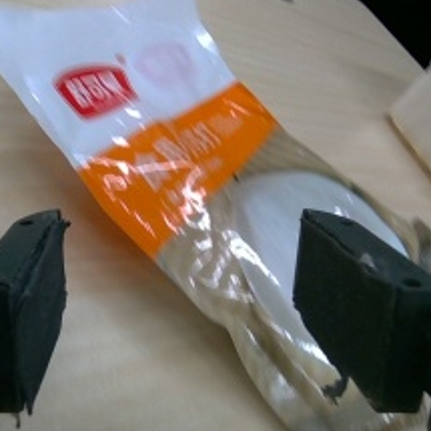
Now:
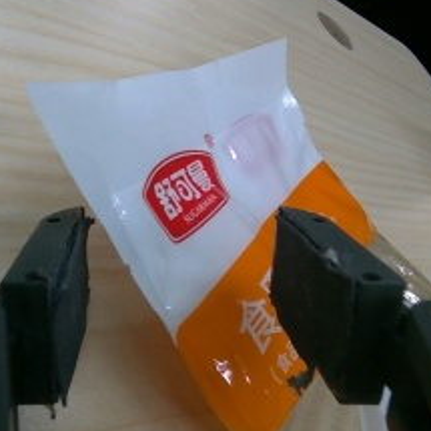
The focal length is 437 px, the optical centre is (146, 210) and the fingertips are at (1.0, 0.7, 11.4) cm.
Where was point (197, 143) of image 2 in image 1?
[108, 59]
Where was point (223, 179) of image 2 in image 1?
[133, 86]
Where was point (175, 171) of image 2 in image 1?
[86, 75]
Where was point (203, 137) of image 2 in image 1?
[114, 55]
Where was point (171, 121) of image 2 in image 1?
[82, 39]
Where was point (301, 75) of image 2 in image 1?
[234, 23]
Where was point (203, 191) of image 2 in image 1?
[113, 92]
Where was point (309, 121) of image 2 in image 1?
[230, 55]
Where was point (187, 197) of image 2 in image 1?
[98, 95]
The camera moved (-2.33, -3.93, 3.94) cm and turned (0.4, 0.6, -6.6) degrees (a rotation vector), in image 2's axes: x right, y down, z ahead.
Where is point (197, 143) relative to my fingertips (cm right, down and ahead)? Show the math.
Same point in image 1: (108, 59)
Lens distortion: small
With the camera's turn undone = (108, 59) rotated by (-0.4, -0.6, 6.6) degrees = (121, 59)
Shift in y = 59 - 143 = -84 px
Pixels from centre = 59 - 210 = -151 px
Depth = (focal length · move down - pixels from centre · move ahead) / shift = (437 · (-3.93) - (-151) · 3.94) / (-84) = (-1717.41 - (-594.94)) / (-84) = -1122.47 / (-84) = 13.4 cm
Right of the camera = (x - centre x) · depth / focal length = (197 - 146) · 13.4 / 437 = 1.6 cm
Down from the camera = (y - centre y) · depth / focal length = (143 - 210) · 13.4 / 437 = -2.1 cm
Offset = (right, down, depth) - fingertips = (1.6, -2.1, 13.4) - (1.0, 0.7, 11.4) = (0.6, -2.8, 2.0) cm
Between the fingers? no
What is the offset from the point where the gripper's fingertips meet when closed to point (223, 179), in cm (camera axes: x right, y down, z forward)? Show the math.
Same point in image 1: (133, 86)
Lens distortion: small
With the camera's turn undone = (133, 86) rotated by (-0.4, -0.6, 6.6) degrees = (143, 88)
Shift in y = 88 - 179 = -91 px
Pixels from centre = 88 - 210 = -122 px
Depth = (focal length · move down - pixels from centre · move ahead) / shift = (437 · (-3.93) - (-122) · 3.94) / (-91) = (-1717.41 - (-480.68)) / (-91) = -1236.73 / (-91) = 13.6 cm
Right of the camera = (x - centre x) · depth / focal length = (223 - 146) · 13.6 / 437 = 2.4 cm
Down from the camera = (y - centre y) · depth / focal length = (179 - 210) · 13.6 / 437 = -1.0 cm
Offset = (right, down, depth) - fingertips = (2.4, -1.0, 13.6) - (1.0, 0.7, 11.4) = (1.4, -1.7, 2.2) cm
Between the fingers? no
